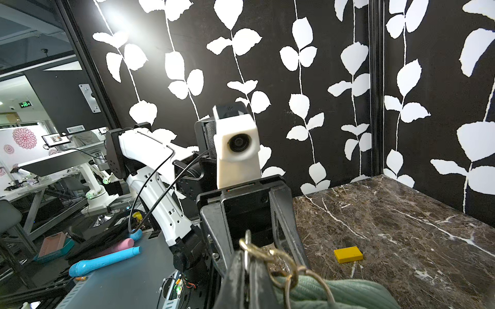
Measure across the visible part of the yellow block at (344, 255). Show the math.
True span ~ 6.4 cm
Endpoints: (335, 257), (361, 252)
Span in the image = sqrt((361 - 335)**2 + (257 - 252)**2) = 26 px
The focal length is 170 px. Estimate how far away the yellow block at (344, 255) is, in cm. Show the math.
Distance = focal length * true span / span in the image = 170 * 6.4 / 26 = 41.8 cm
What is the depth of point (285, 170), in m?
0.763
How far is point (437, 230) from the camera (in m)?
0.454
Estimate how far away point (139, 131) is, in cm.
37.6
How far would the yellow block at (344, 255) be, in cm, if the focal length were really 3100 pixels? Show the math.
Distance = focal length * true span / span in the image = 3100 * 6.4 / 26 = 763.1 cm
